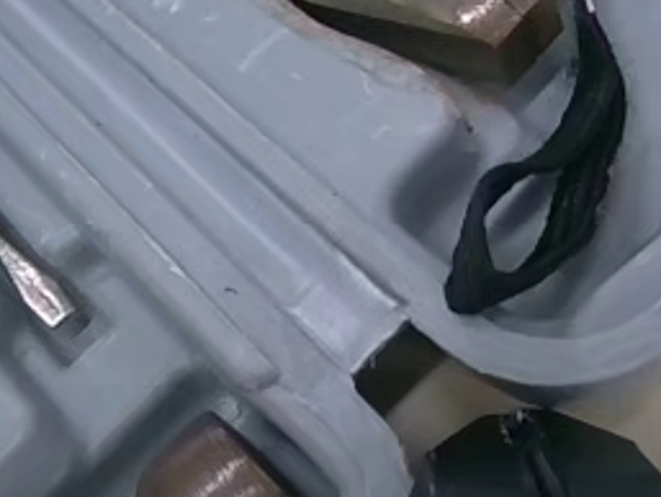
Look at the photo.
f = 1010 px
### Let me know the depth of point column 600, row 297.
9.1 cm

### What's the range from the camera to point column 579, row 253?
10.1 cm

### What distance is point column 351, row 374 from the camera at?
9.3 cm

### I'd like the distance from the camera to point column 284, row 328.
9.7 cm

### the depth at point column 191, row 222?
10.6 cm

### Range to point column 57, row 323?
11.2 cm

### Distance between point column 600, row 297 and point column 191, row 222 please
4.2 cm

